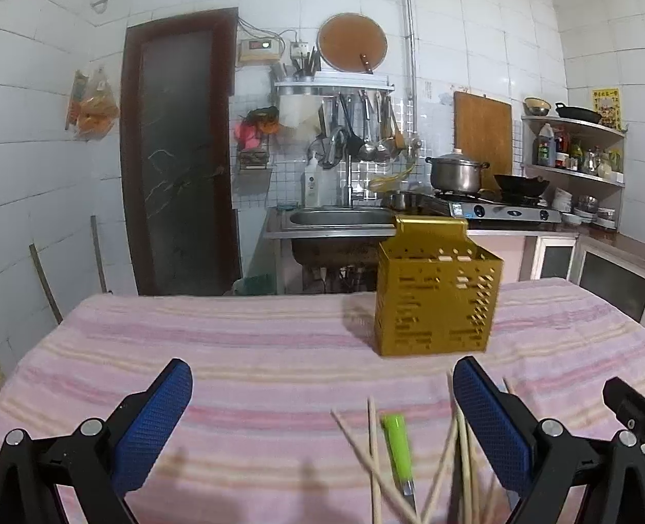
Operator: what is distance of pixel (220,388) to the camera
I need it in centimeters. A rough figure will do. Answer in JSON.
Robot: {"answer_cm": 32}
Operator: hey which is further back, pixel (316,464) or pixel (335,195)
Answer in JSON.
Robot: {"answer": "pixel (335,195)"}
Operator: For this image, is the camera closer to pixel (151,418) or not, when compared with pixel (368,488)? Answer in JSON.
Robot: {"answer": true}
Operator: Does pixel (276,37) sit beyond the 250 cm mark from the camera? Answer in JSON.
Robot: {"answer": false}
